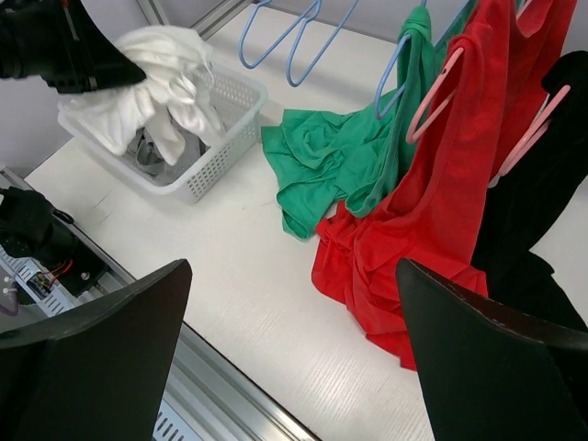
The gripper is, relative to the black cloth seen at column 529, row 197 in this image, on the left.
If the white garment seen at column 170, row 52 were picked up and set down at the black cloth seen at column 529, row 197, it would have traveled across the image to the right.
Toward the white garment seen at column 170, row 52, the black cloth seen at column 529, row 197 must move in the image in this vertical direction: up.
